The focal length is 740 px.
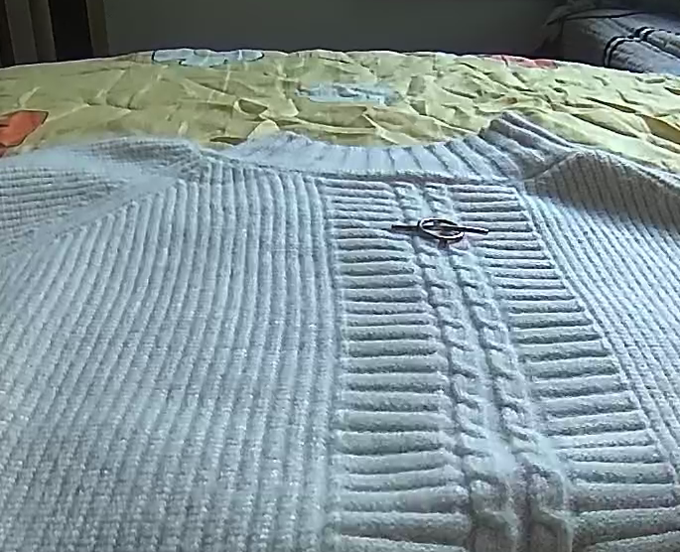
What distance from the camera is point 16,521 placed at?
146 millimetres

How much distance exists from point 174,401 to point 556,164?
220 mm

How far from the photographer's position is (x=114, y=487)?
0.156 metres

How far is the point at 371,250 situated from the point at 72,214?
0.117 meters

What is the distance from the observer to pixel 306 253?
257mm

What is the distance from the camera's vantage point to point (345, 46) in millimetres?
1390

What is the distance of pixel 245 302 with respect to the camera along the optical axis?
0.742 ft

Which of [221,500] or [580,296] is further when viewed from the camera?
[580,296]

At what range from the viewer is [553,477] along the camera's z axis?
15.7 centimetres

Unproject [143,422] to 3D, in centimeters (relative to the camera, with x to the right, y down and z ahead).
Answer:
(-4.8, 3.5, 17.6)

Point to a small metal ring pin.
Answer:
(441,230)

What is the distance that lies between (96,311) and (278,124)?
0.813ft

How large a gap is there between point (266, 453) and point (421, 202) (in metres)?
0.162

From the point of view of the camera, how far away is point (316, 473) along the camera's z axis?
162 millimetres

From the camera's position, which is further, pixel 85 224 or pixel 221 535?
pixel 85 224

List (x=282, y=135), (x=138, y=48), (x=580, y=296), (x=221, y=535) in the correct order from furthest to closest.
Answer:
(x=138, y=48) > (x=282, y=135) > (x=580, y=296) > (x=221, y=535)

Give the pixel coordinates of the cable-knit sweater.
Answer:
[196,384]

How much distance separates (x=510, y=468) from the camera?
0.161 m

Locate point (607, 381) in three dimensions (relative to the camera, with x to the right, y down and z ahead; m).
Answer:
(0.074, 0.027, 0.194)
